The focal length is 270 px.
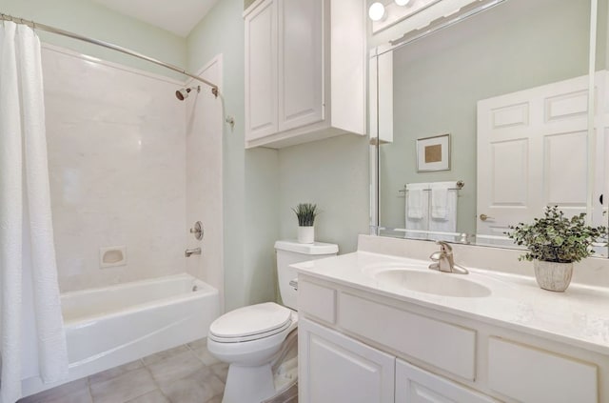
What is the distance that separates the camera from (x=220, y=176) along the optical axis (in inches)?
83.8

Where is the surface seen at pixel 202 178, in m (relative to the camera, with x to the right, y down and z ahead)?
(-0.89, -0.20, 2.39)

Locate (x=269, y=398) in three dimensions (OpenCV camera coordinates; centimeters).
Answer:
(-18, 104, 145)

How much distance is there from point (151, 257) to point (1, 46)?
66.3 inches

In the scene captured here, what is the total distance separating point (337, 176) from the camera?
162cm

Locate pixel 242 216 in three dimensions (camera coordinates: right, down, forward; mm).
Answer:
(-435, 106, 1911)

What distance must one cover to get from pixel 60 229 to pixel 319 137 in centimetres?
204

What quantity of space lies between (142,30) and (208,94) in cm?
87

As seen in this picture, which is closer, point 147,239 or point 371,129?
point 371,129

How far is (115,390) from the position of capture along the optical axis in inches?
60.7

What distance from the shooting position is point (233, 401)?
1370mm

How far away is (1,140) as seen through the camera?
1.27 meters

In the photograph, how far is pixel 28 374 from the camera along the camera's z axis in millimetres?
1386

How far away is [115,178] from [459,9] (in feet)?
8.43

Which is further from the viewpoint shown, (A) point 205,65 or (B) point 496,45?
(A) point 205,65

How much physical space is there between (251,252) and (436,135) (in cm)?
135

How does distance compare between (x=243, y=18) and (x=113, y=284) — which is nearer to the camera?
(x=243, y=18)

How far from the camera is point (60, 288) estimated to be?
203 cm

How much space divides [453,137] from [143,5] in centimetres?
253

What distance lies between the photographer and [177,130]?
261 centimetres

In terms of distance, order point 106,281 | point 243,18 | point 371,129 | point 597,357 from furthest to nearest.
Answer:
point 106,281
point 243,18
point 371,129
point 597,357

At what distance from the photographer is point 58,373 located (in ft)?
4.50

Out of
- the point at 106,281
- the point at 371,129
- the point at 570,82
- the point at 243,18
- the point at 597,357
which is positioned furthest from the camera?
the point at 106,281
